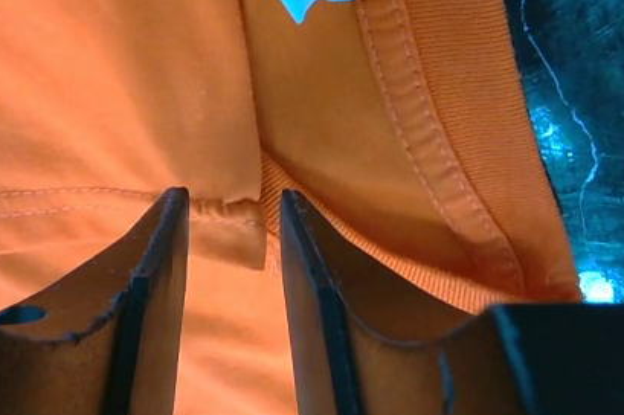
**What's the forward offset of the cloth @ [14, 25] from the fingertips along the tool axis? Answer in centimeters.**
Around 3.8 cm to go.

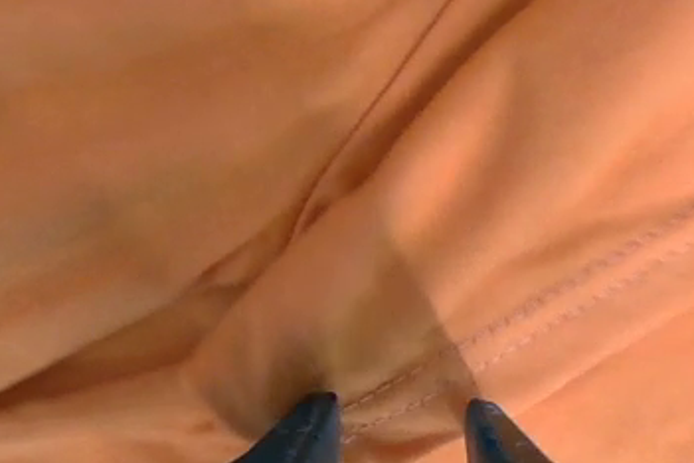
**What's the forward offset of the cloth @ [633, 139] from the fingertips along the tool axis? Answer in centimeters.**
Around 2.5 cm to go.

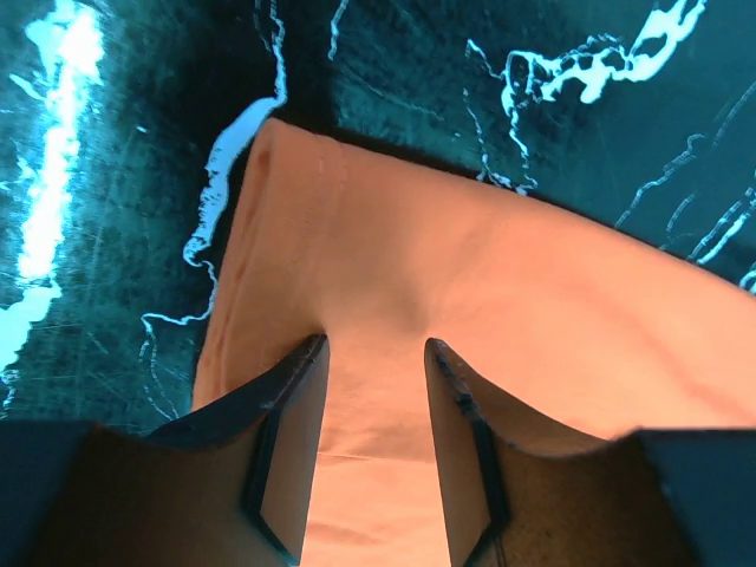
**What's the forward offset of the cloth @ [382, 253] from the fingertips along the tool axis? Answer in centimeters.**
Around 1.5 cm to go.

